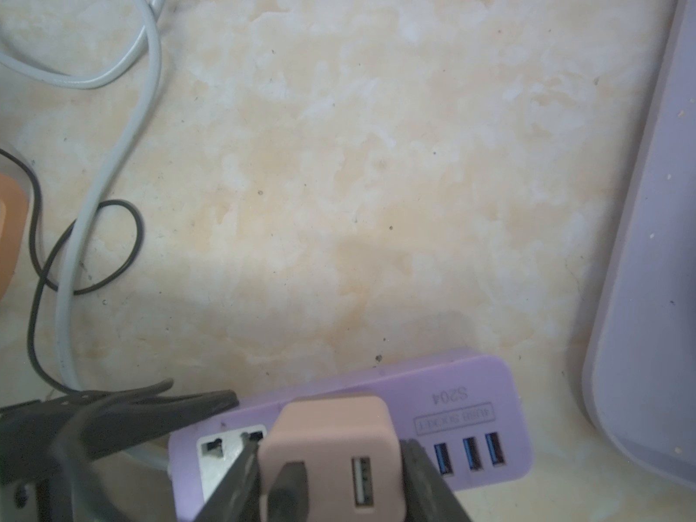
(1) Point [607, 460] and point [465, 88]: distance?
[1] 19.5 centimeters
[2] 13.8 centimeters
Solution: 1
(2) Find the distance between point [388, 244] and the camera.
[1] 16.5 centimeters
[2] 9.7 centimeters
Solution: 1
(3) Compute the norm of the vector from point [125, 304] to point [142, 153].
[1] 4.6 centimeters
[2] 2.4 centimeters
[3] 1.3 centimeters
[4] 8.7 centimeters
Solution: 4
(4) Could you estimate how far point [142, 153] is from the camera?
[1] 11.0 centimeters
[2] 17.6 centimeters
Solution: 2
(5) Looking at this photo, what's the depth of point [125, 304]?
[1] 16.3 centimeters
[2] 26.2 centimeters
Solution: 1
